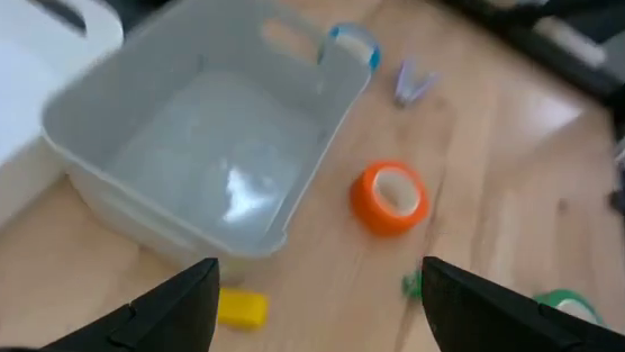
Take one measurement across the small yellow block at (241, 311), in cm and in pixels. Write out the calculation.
True span ≈ 2.1 cm
Opposite edges: (239, 326), (245, 292)
Span in the image = sqrt((245 - 239)^2 + (326 - 292)^2) = 35 px
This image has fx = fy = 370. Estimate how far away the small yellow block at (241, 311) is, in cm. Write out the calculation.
Depth = focal length * true span / span in the image = 370 * 2.1 / 35 = 22.2 cm
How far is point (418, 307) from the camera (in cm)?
28.4
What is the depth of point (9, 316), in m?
0.20
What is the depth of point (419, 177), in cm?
35.3
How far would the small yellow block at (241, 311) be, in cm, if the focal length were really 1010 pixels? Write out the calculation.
Depth = focal length * true span / span in the image = 1010 * 2.1 / 35 = 60.6 cm
